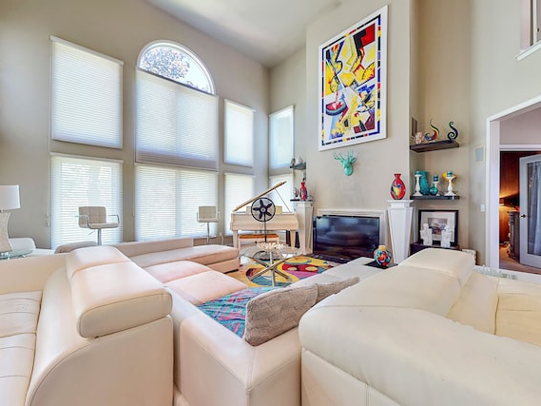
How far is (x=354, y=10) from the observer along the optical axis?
4.48 metres

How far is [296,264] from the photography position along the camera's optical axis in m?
4.19

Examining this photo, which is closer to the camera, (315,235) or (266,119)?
(315,235)

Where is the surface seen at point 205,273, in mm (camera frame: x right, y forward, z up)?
(-616, 2400, -673)

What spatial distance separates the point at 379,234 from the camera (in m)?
4.06

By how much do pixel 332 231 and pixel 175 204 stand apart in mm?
3277

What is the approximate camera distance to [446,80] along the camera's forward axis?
401cm

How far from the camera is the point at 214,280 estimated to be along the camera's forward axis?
219cm

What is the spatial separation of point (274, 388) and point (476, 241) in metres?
4.07

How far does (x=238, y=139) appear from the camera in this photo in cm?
642

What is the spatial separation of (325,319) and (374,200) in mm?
3856

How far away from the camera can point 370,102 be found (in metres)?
4.27

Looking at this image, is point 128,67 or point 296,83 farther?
point 296,83

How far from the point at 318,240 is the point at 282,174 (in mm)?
2334

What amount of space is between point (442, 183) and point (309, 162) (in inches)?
96.0

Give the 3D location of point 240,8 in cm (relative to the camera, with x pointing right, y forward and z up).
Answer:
(-58, 478, 372)

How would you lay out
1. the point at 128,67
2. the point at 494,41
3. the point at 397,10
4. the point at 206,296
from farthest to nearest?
the point at 128,67 > the point at 397,10 > the point at 494,41 > the point at 206,296

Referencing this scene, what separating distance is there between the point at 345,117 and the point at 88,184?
467 cm

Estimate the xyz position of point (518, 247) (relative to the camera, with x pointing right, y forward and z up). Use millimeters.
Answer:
(4887, 4836, -881)

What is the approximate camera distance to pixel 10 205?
255 centimetres

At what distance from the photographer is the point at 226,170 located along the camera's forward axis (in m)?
6.18

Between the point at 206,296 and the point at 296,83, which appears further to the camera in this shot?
the point at 296,83

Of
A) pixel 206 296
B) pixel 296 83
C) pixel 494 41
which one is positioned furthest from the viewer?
pixel 296 83
